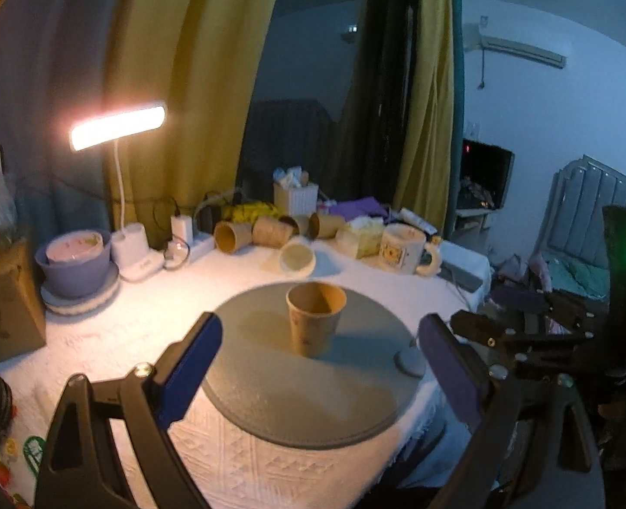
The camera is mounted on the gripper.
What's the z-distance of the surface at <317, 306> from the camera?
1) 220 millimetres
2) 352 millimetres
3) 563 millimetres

2) 352 millimetres

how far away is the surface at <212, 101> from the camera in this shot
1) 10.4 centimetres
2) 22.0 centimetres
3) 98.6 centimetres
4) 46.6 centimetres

4) 46.6 centimetres

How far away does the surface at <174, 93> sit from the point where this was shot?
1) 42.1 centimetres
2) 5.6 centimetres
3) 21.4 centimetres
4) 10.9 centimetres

1) 42.1 centimetres

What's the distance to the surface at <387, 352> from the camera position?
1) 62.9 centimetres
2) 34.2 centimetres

2) 34.2 centimetres

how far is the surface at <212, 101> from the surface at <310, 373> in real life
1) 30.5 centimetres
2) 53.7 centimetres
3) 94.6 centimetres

2) 53.7 centimetres

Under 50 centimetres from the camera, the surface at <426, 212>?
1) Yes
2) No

2) No

